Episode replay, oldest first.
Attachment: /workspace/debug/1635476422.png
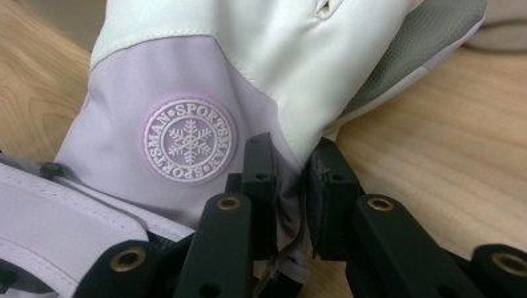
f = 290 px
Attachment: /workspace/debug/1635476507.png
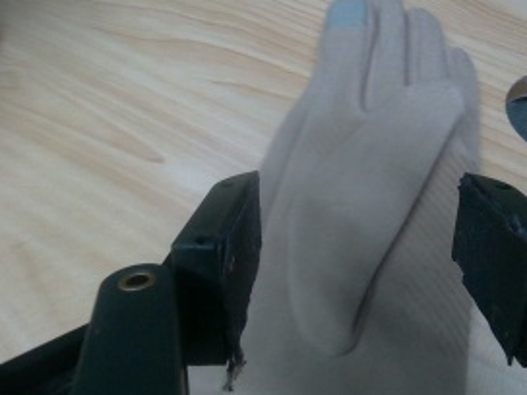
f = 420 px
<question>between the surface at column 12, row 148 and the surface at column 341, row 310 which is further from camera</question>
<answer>surface at column 12, row 148</answer>
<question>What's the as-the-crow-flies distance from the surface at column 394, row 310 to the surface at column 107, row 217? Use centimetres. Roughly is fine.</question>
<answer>12</answer>
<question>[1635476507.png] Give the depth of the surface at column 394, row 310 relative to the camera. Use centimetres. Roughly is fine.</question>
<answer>12</answer>
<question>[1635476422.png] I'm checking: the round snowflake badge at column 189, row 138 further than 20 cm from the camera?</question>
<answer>no</answer>
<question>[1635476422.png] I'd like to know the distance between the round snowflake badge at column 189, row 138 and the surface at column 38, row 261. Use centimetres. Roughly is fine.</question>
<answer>6</answer>
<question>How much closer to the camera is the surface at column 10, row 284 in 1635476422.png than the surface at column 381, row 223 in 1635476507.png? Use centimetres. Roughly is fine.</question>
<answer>4</answer>
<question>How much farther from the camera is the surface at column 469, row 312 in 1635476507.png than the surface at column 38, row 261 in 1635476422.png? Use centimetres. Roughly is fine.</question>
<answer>3</answer>
